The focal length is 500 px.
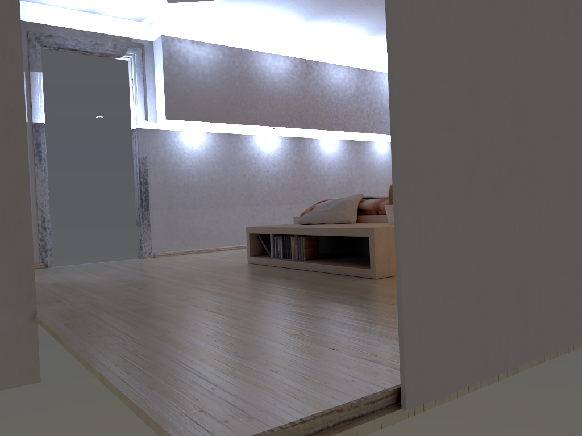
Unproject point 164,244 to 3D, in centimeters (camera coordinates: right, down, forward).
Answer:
(-130, 28, 519)

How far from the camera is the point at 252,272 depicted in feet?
11.8

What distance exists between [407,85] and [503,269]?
0.55 metres

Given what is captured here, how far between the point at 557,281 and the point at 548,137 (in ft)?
1.36

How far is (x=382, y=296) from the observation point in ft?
8.01

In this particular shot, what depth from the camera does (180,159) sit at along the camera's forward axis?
5.30m

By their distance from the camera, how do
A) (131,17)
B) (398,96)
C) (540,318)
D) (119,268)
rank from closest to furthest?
(398,96)
(540,318)
(119,268)
(131,17)

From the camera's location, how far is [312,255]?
3.73 m

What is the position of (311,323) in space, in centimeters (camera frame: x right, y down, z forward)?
(8, 41, 193)

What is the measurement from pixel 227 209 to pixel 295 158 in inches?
44.7

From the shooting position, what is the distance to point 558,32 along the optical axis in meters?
1.47

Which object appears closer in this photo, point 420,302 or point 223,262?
point 420,302

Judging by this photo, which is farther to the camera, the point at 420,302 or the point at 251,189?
the point at 251,189

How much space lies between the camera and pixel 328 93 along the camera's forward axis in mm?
6193

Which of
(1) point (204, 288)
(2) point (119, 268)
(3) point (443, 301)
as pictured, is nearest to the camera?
(3) point (443, 301)

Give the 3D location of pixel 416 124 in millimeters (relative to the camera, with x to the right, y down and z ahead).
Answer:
(276, -206, 1106)

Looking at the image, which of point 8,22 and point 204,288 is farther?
point 204,288

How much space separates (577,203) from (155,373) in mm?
1340

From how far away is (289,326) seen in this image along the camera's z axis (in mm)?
1897

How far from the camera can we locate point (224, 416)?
1089 millimetres

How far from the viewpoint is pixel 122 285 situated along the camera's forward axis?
3.23 meters

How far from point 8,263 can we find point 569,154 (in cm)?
232

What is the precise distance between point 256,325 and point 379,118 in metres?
5.24
